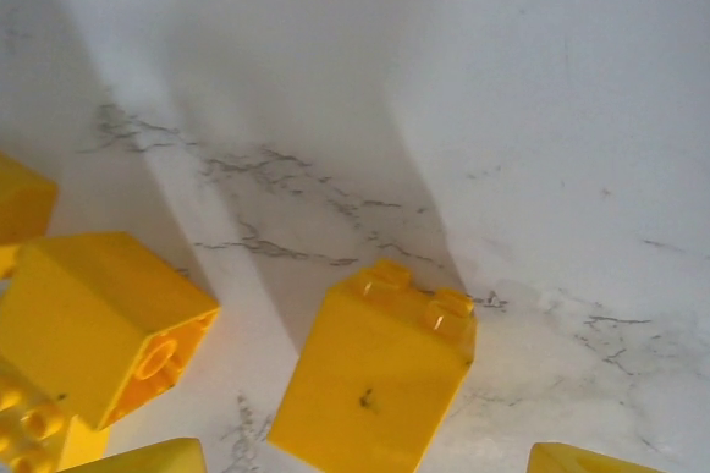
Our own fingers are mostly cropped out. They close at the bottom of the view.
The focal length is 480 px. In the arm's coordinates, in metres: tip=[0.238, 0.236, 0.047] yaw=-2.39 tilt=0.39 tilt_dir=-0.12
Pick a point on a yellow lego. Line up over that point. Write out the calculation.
Yellow lego: pixel (386, 356)
Where the gripper would land: (373, 454)
Offset right in the image ≈ 0.003 m
Offset up in the image ≈ 0.021 m
Image right, in the arm's axes = (cos(yaw), sin(yaw)) = (cos(-2.39), sin(-2.39)) = (-0.731, -0.683)
Image up, in the arm's axes = (-sin(yaw), cos(yaw)) = (0.683, -0.731)
Move = offset right × image right + offset up × image up = 0.003 × (-0.731, -0.683) + 0.021 × (0.683, -0.731) = (0.012, -0.017) m
Target = tip + move = (0.238, 0.236) + (0.012, -0.017) = (0.250, 0.219) m
Distance to move = √(0.012² + (-0.017)²) = 0.021 m
Lined up before the move (within 0.02 m)? 0.021 ≥ 0.02, so no
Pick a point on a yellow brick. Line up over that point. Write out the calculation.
Yellow brick: pixel (104, 326)
Where the gripper would land: (373, 454)
Offset right in the image ≈ -0.063 m
Offset up in the image ≈ 0.023 m
Image right, in the arm's axes = (cos(yaw), sin(yaw)) = (cos(-2.39), sin(-2.39)) = (-0.731, -0.683)
Image up, in the arm's axes = (-sin(yaw), cos(yaw)) = (0.683, -0.731)
Move = offset right × image right + offset up × image up = -0.063 × (-0.731, -0.683) + 0.023 × (0.683, -0.731) = (0.062, 0.026) m
Target = tip + move = (0.238, 0.236) + (0.062, 0.026) = (0.300, 0.262) m
Distance to move = √(0.062² + 0.026²) = 0.067 m
Lined up before the move (within 0.02 m)? 0.067 ≥ 0.02, so no
